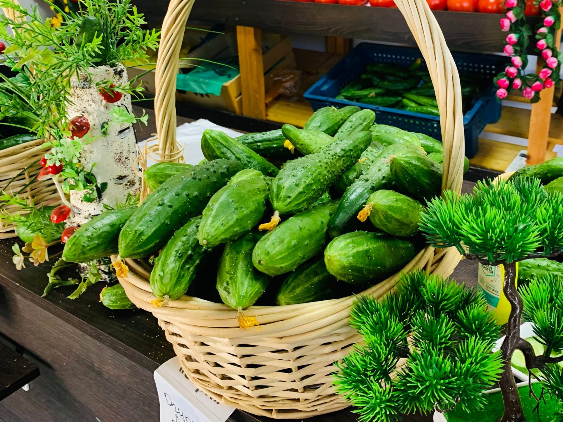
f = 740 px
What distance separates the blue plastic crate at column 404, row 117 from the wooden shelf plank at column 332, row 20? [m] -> About 0.26 metres
